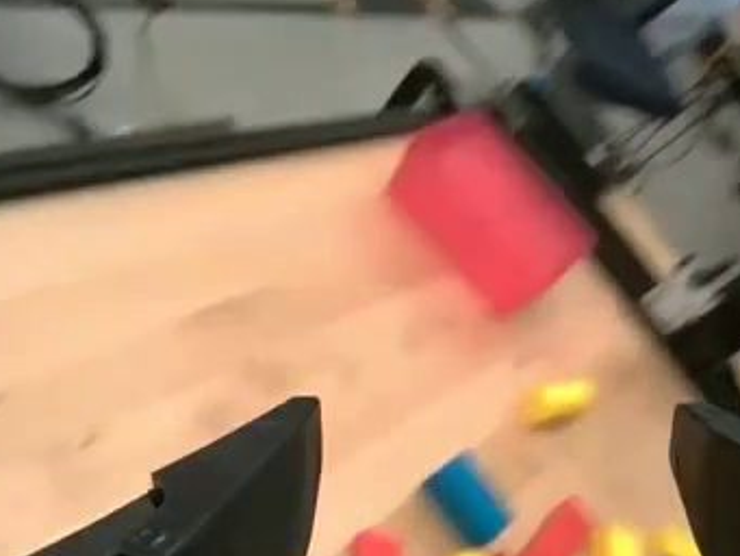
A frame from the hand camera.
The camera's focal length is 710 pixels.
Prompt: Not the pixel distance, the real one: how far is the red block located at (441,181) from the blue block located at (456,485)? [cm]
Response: Roughly 27.4 centimetres

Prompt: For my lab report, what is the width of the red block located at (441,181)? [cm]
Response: Roughly 19.6 centimetres

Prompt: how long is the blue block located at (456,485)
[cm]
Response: Roughly 5.9 centimetres

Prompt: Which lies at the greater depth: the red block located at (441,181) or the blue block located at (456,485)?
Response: The red block

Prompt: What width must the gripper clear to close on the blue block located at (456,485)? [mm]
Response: Roughly 38 millimetres

